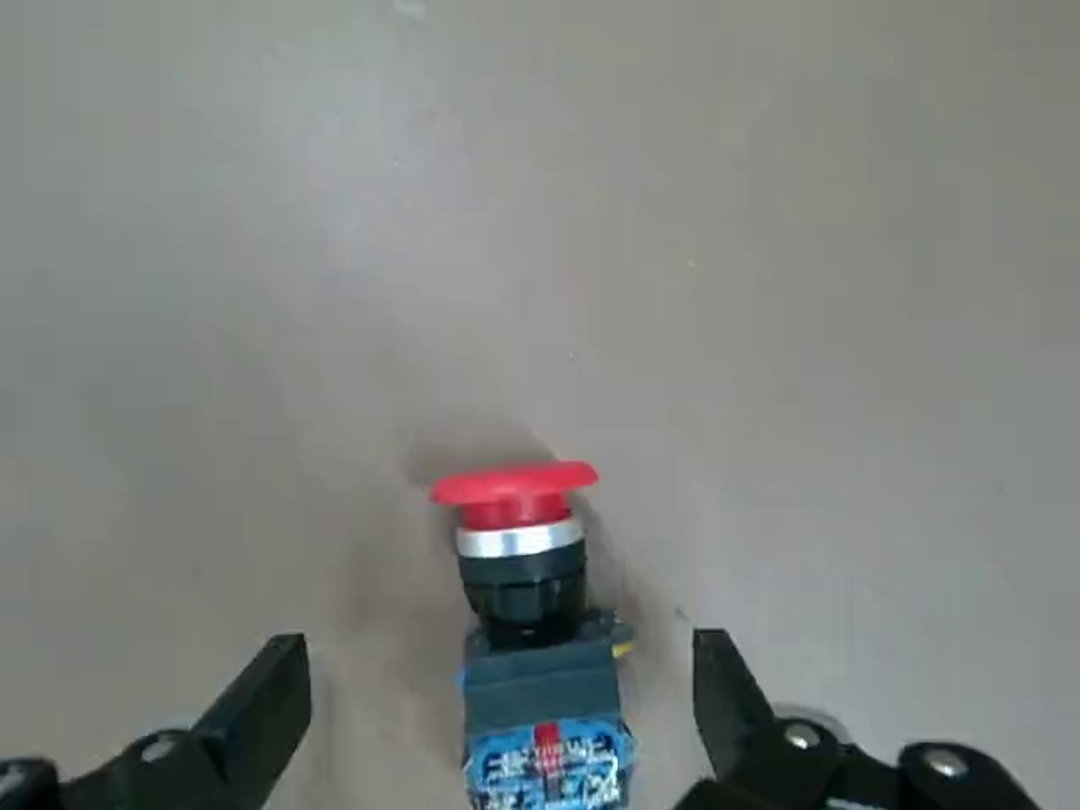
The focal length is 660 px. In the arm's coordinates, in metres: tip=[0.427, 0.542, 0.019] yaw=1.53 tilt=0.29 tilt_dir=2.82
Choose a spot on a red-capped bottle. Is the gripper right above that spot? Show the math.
Red-capped bottle: at (520, 576)
Where the gripper would land: (506, 636)
Gap right in the image ≈ 0.002 m
Gap up in the image ≈ 0.016 m
Image right, in the arm's axes = (cos(yaw), sin(yaw)) = (cos(1.53), sin(1.53)) = (0.041, 0.999)
Image up, in the arm's axes = (-sin(yaw), cos(yaw)) = (-0.999, 0.041)
Move = gap right × image right + gap up × image up = 0.002 × (0.041, 0.999) + 0.016 × (-0.999, 0.041) = (-0.016, 0.003) m
Target = tip + move = (0.427, 0.542) + (-0.016, 0.003) = (0.411, 0.545) m
Length of the move = √((-0.016)² + 0.003²) = 0.016 m
Lined up (within 0.02 m)? 0.016 < 0.02, so yes
